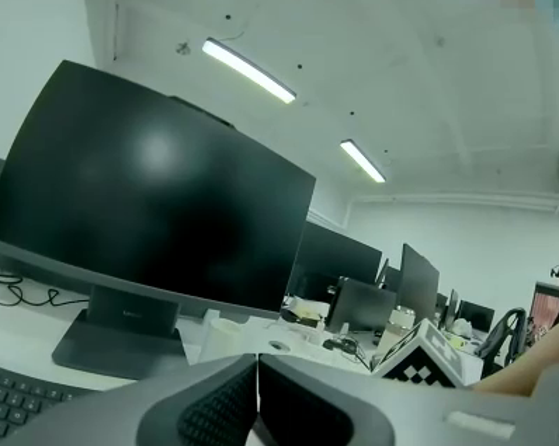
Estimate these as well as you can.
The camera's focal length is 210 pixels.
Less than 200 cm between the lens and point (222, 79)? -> No.
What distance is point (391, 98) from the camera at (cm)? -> About 263.4 cm from the camera.
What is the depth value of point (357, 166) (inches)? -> I'd estimate 171.5 in.
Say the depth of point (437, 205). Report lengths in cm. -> 363.4 cm.
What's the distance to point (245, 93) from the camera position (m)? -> About 3.209 m.
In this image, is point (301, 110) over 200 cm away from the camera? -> Yes.
